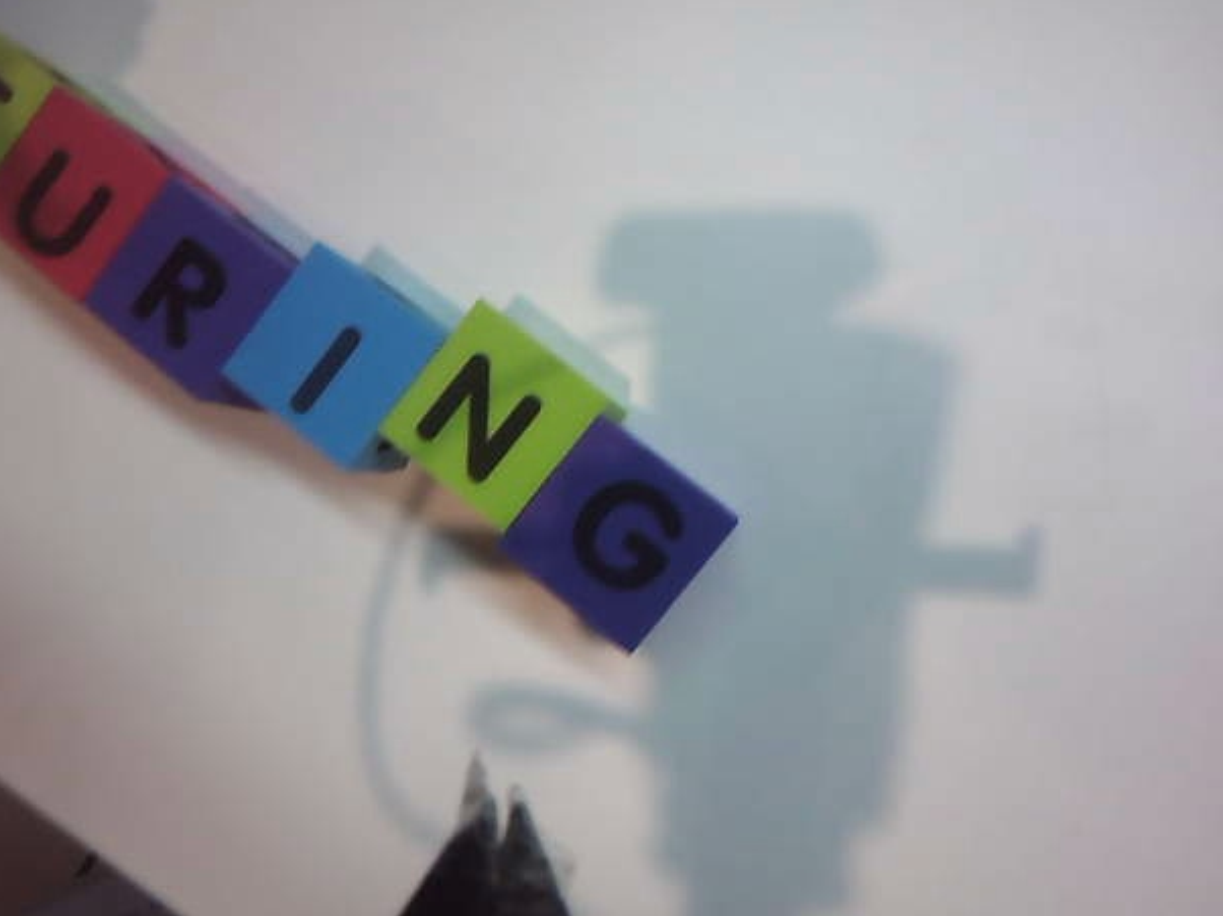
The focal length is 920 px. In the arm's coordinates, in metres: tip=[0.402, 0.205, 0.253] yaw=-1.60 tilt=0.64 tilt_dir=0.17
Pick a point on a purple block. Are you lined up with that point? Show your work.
Purple block: pixel (620, 529)
Where the gripper would land, going straight down: (643, 638)
Offset right in the image ≈ -0.007 m
Offset up in the image ≈ 0.030 m
Image right, in the arm's axes = (cos(yaw), sin(yaw)) = (cos(-1.60), sin(-1.60)) = (-0.029, -1.000)
Image up, in the arm's axes = (-sin(yaw), cos(yaw)) = (1.000, -0.029)
Move = offset right · image right + offset up · image up = -0.007 · (-0.029, -1.000) + 0.030 · (1.000, -0.029) = (0.030, 0.006) m
Goal = tip + move = (0.402, 0.205) + (0.030, 0.006) = (0.432, 0.211) m
Length of the move = √(0.030² + 0.006²) = 0.031 m
Lined up (within 0.02 m)? 0.031 ≥ 0.02, so no
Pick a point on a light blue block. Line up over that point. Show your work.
Light blue block: pixel (336, 350)
Where the gripper would land, going straight down: (643, 638)
Offset right in the image ≈ -0.092 m
Offset up in the image ≈ 0.081 m
Image right, in the arm's axes = (cos(yaw), sin(yaw)) = (cos(-1.60), sin(-1.60)) = (-0.029, -1.000)
Image up, in the arm's axes = (-sin(yaw), cos(yaw)) = (1.000, -0.029)
Move = offset right · image right + offset up · image up = -0.092 · (-0.029, -1.000) + 0.081 · (1.000, -0.029) = (0.084, 0.090) m
Goal = tip + move = (0.402, 0.205) + (0.084, 0.090) = (0.486, 0.295) m
Length of the move = √(0.084² + 0.090²) = 0.123 m
Lined up already (within 0.02 m)? 0.123 ≥ 0.02, so no
